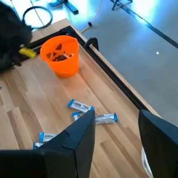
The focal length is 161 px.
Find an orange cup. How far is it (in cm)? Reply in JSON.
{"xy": [60, 54], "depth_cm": 69.6}
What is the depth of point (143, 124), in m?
0.095
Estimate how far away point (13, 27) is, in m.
0.371
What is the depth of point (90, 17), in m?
2.417
